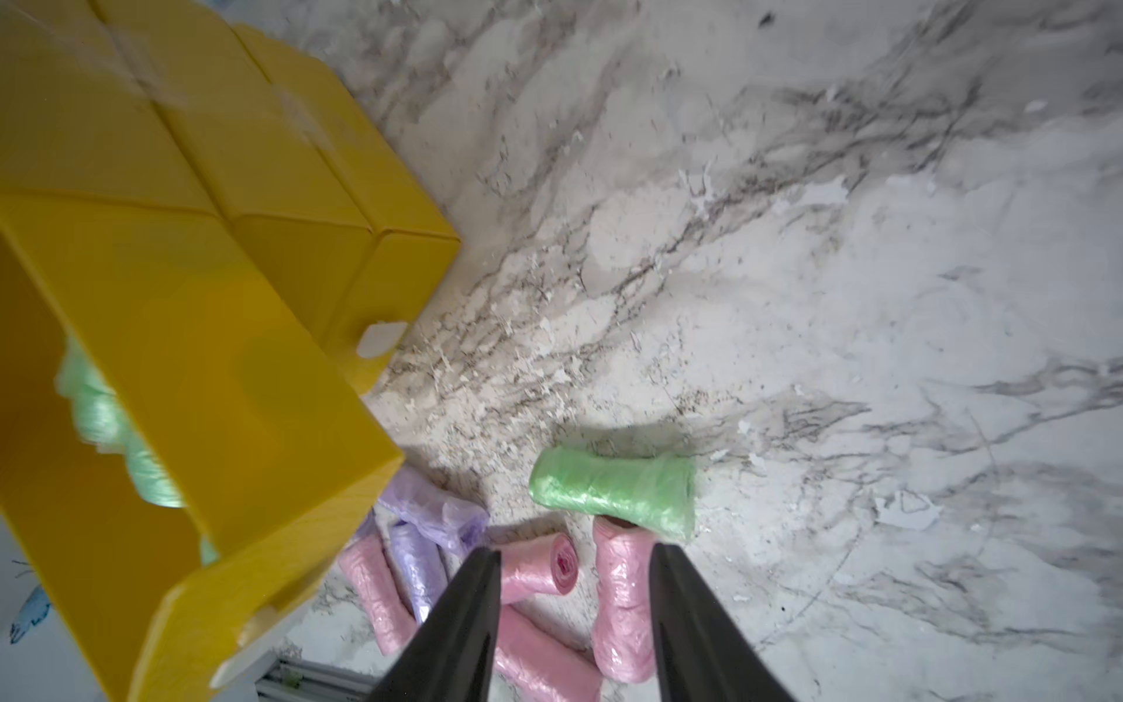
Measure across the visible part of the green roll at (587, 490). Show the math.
Physical size ≈ 10.3 cm
Opposite edges: (529, 486), (693, 500)
Apparent size = sqrt((693 - 529)^2 + (500 - 486)^2) = 165 px
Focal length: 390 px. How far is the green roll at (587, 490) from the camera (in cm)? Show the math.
Distance from the camera = focal length * physical size / apparent size = 390 * 10.3 / 165 = 24.3 cm
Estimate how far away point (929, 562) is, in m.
0.20
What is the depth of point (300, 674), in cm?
58.7
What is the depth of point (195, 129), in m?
0.19
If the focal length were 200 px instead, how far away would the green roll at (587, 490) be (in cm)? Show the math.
Distance from the camera = focal length * physical size / apparent size = 200 * 10.3 / 165 = 12.5 cm
